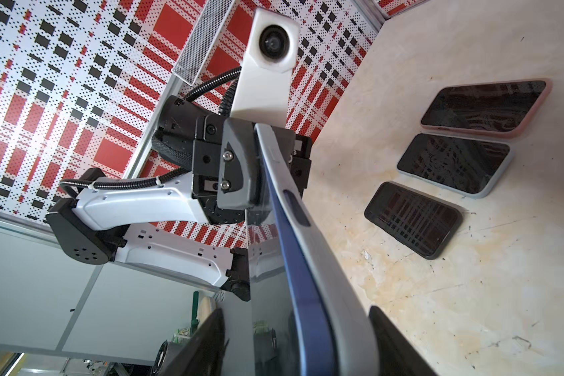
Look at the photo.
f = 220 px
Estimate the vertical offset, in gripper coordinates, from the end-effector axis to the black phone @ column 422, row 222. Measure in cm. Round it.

down 9 centimeters

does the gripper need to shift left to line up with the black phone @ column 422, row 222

no

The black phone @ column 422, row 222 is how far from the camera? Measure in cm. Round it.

33 centimeters

